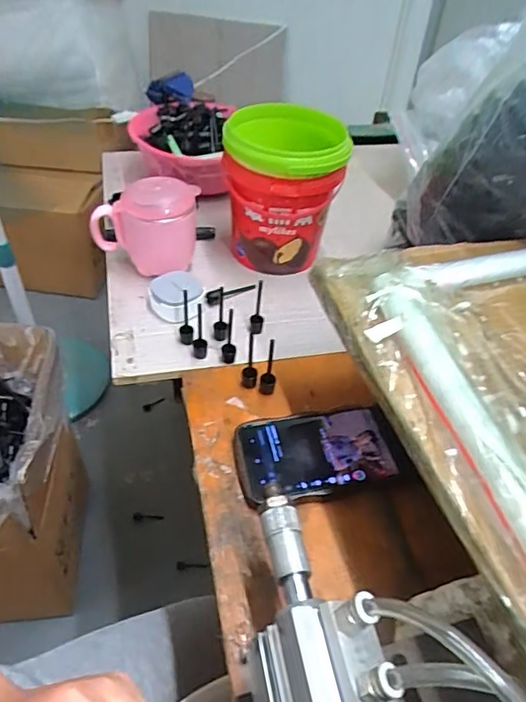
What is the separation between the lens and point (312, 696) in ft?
0.81

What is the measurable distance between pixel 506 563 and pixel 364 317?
0.17 metres

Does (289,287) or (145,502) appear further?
(145,502)

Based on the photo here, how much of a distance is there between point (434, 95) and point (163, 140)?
0.38 meters

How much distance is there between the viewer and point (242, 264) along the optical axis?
0.62 m

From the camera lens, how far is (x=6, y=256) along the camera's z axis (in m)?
1.12

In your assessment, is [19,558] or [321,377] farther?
[19,558]

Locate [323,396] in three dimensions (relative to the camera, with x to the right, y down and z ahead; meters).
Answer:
(0.056, 0.043, 0.486)

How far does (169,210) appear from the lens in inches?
21.05

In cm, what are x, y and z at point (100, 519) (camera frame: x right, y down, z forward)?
(-36.3, 37.6, 116.4)

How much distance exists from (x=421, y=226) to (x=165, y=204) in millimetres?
261

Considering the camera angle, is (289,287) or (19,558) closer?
(289,287)

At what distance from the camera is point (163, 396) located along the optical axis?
4.439 ft

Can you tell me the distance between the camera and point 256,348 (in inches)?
21.68

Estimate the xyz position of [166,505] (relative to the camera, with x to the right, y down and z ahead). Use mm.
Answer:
(-216, 347, 1167)

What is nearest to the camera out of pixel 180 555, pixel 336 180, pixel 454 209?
pixel 454 209

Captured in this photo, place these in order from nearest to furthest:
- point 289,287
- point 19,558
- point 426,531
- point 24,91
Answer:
point 426,531 < point 289,287 < point 19,558 < point 24,91

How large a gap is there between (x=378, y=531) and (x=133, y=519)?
0.88 m

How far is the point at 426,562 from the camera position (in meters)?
0.39

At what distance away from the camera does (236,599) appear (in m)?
0.35

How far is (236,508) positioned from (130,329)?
22.8cm

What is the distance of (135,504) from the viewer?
1175 mm

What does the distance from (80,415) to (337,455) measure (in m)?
1.03
